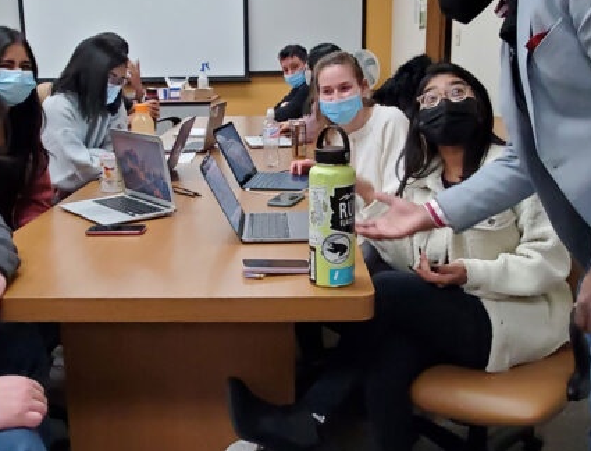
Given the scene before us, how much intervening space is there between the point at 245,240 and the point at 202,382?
1.17ft

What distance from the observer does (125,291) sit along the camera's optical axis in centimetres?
132

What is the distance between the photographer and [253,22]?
760 cm

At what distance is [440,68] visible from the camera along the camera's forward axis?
1.94 meters

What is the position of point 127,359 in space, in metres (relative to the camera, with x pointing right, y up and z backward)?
(-0.40, -0.32, -1.68)

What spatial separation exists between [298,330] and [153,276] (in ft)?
4.36

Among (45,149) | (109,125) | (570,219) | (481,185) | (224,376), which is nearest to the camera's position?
(570,219)

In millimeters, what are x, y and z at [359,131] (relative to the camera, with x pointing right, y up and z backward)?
(228, 339, -2746)

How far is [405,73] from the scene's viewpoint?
3.35 meters

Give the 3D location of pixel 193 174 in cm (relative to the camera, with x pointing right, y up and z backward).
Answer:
(-37, 18, -266)

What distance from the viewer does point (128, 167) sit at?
2.17 meters

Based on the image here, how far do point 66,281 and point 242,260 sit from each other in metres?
0.36

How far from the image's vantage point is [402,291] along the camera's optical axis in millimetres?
1653

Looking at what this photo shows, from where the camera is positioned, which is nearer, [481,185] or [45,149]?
[481,185]

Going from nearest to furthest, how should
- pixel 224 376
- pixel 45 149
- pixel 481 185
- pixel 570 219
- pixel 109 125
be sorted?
pixel 570 219
pixel 481 185
pixel 224 376
pixel 45 149
pixel 109 125

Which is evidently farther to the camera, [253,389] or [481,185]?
[253,389]

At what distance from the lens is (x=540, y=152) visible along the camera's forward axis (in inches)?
44.9

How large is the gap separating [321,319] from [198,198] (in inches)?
39.9

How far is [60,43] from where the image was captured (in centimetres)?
750

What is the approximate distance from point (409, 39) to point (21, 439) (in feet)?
19.8

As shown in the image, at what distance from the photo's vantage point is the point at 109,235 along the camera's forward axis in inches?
69.2

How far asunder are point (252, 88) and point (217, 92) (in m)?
0.39

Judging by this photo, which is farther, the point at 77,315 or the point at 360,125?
the point at 360,125
